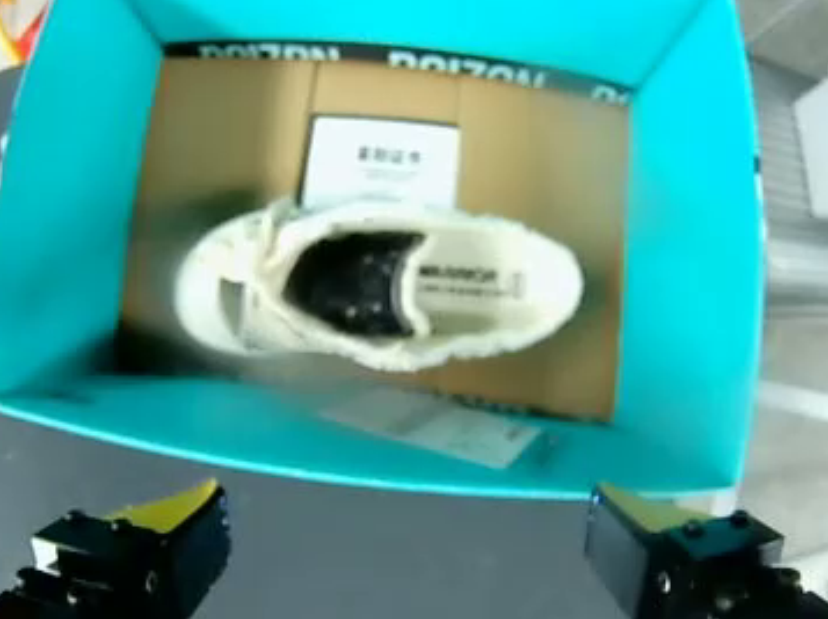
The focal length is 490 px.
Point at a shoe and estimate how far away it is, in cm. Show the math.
Pixel: (381, 283)
Endpoints: (378, 202), (378, 369)
Apparent size = 369 - 202 = 167 px
Real size ~ 8.8 cm
Depth = focal length * real size / apparent size = 490 * 8.8 / 167 = 25.8 cm
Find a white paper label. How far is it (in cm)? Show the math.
Pixel: (360, 156)
Endpoints: (307, 162), (458, 162)
Apparent size = 458 - 307 = 151 px
Real size ~ 10.9 cm
Depth = focal length * real size / apparent size = 490 * 10.9 / 151 = 35.4 cm
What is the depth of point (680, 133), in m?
0.26
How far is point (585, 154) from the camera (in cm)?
33.6
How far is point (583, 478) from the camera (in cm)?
20.2
